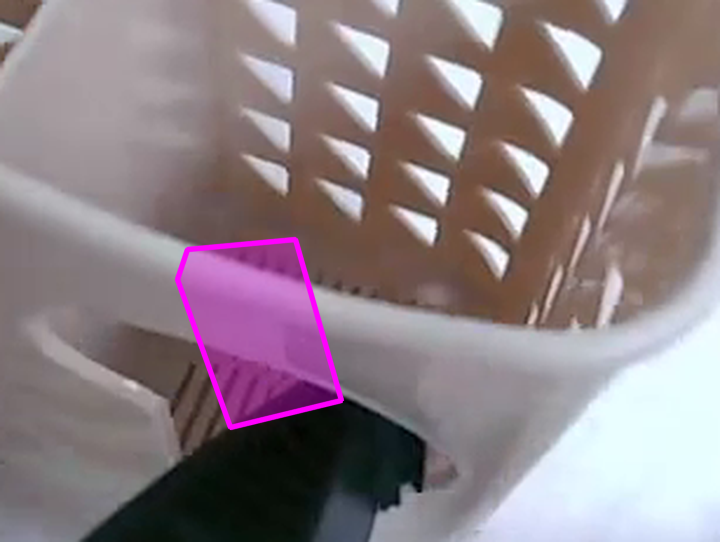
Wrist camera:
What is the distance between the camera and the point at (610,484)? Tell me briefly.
Maybe 0.250 m.

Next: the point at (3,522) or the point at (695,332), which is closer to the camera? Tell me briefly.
Going with the point at (3,522).

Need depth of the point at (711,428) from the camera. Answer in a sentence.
It's roughly 0.261 m from the lens.

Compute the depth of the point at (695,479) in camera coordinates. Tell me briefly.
Estimated at 0.254 m.

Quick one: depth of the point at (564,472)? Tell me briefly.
Roughly 0.250 m from the viewpoint.

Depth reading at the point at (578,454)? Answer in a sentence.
The depth is 0.253 m.

